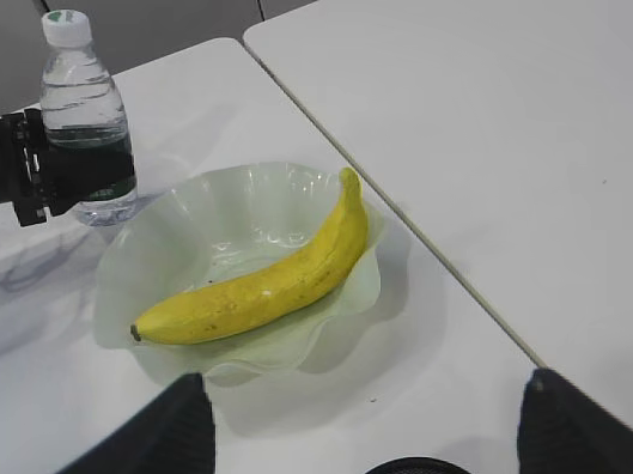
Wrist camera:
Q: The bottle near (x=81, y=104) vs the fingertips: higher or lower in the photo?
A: In the photo, the bottle near (x=81, y=104) appears higher than the fingertips.
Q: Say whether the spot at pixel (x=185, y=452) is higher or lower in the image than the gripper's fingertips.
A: The spot at pixel (x=185, y=452) is lower in the image.
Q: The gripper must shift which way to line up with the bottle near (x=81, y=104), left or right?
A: For the bottle near (x=81, y=104), it's left.
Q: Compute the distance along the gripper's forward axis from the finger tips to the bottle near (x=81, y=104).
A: It's 38.5 cm.
